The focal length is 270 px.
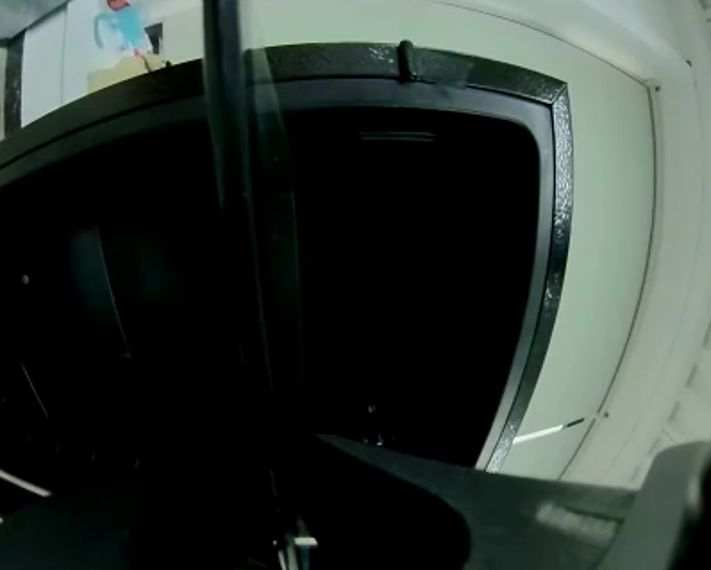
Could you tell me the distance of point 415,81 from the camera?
0.374 ft

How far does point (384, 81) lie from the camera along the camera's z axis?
0.112 meters

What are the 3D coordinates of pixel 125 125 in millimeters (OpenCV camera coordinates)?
(-108, -84, 92)

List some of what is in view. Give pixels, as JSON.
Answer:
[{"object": "shelf", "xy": [409, 252]}]

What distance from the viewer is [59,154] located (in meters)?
0.083

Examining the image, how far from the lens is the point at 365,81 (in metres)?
0.110

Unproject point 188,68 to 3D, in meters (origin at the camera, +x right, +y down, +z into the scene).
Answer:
(-0.079, -0.117, 0.102)

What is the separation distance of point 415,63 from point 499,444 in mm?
247

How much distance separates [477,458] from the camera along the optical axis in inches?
7.32

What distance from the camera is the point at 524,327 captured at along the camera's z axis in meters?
0.159

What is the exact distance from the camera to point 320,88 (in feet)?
0.355

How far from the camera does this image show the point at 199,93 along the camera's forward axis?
97mm
